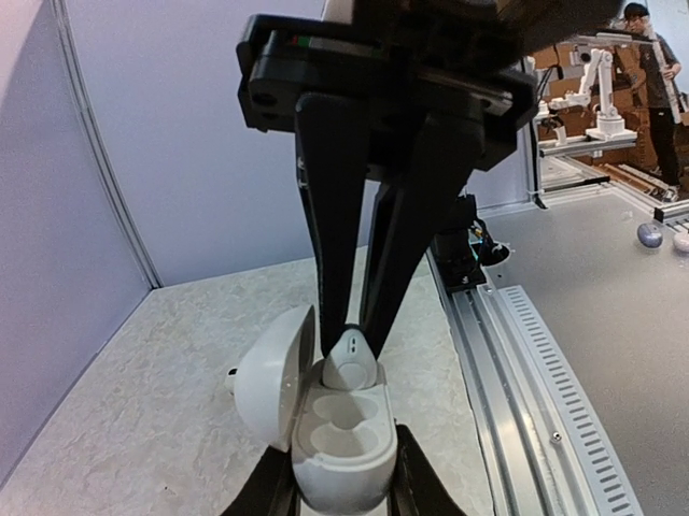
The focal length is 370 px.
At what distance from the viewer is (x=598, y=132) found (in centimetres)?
106.1

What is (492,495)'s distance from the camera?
261 mm

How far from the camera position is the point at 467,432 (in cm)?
33.2

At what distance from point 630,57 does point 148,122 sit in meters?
4.190

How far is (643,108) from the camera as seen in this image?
2575mm

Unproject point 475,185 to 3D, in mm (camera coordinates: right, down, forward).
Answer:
(307, -155, 797)

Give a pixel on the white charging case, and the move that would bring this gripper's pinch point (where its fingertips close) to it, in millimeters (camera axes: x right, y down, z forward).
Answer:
(345, 450), offset (0, -11, -23)

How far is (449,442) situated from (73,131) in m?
1.006

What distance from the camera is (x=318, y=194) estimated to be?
0.325 feet

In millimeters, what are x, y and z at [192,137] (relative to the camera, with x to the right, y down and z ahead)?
(-350, -271, 781)

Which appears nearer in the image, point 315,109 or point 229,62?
point 315,109

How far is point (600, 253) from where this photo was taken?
1.742ft

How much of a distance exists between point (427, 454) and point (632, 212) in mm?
677

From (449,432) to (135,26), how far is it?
1.002m

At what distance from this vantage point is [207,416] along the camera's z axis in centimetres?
44.2

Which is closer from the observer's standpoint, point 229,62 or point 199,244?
point 229,62

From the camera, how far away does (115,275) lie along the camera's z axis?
81.7 cm

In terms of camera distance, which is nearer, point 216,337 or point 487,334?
point 487,334
